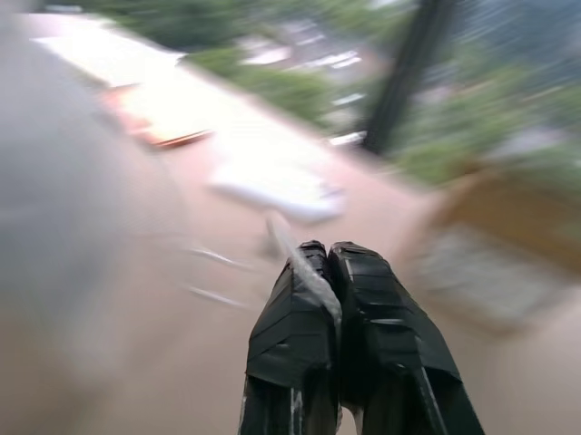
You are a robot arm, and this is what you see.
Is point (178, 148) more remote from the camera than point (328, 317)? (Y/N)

Y

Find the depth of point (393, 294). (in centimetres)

Roughly 6.9 centimeters from the viewpoint.

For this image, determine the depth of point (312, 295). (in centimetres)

Roughly 6.8 centimeters from the viewpoint.

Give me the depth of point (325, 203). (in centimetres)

47.7 centimeters from the camera.

